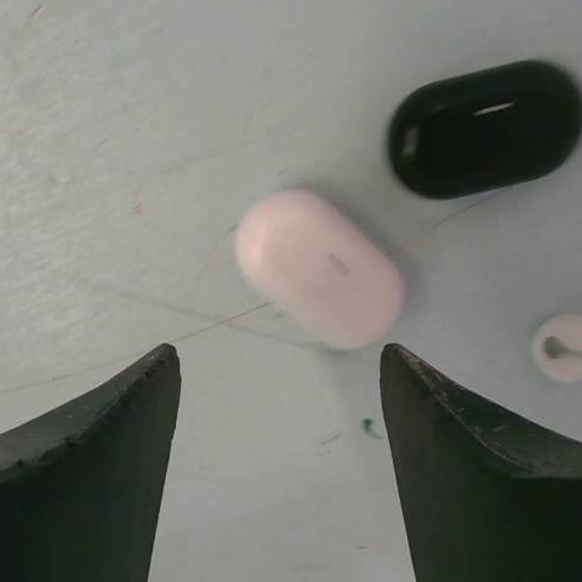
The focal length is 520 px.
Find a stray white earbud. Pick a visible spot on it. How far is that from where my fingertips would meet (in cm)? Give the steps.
Where the fingertips would meet: pixel (276, 354), depth ≈ 14.9 cm
Stray white earbud: pixel (569, 336), depth ≈ 20.9 cm
Forward = object depth - fingertip depth = 20.9 - 14.9 = 6.0 cm
Right of the fingertips ≈ 11.7 cm
Down from the fingertips ≈ 0.0 cm
Total distance = sqrt(forward^2 + right^2 + down^2) = sqrt(6.0^2 + 11.7^2 + 0.0^2) = 13.1 cm
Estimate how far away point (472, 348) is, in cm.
21.4
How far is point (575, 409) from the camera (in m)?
0.222
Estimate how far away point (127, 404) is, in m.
0.101
